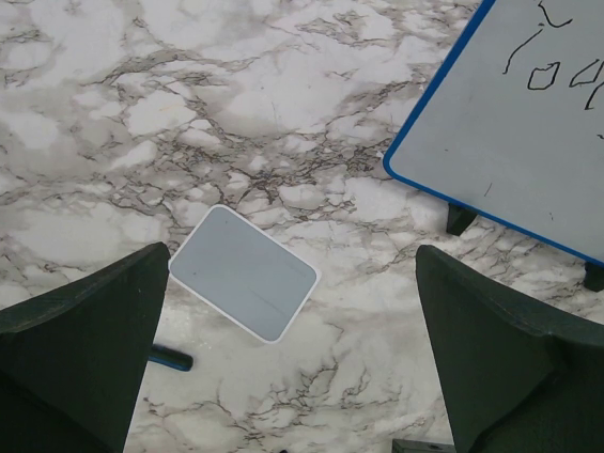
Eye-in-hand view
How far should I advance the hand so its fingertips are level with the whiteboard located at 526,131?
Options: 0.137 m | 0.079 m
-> 0.137 m
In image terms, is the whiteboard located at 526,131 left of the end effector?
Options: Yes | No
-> No
